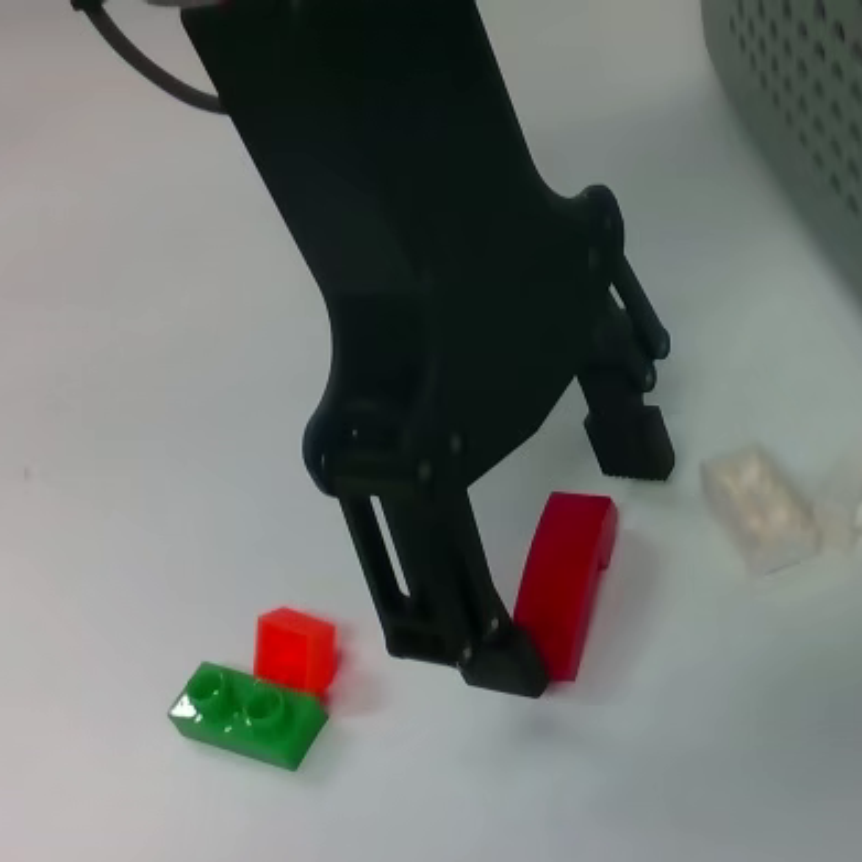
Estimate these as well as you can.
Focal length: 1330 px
For the green block @ (x=232, y=710), is its width over 30 millimeters? -> nope
How much does the green block @ (x=232, y=710) measure along its longest side? (in millimetres) A rough figure will do. -> 32
How broad is the dark red plastic block @ (x=576, y=534)? (in millimetres) A rough figure will do. -> 17
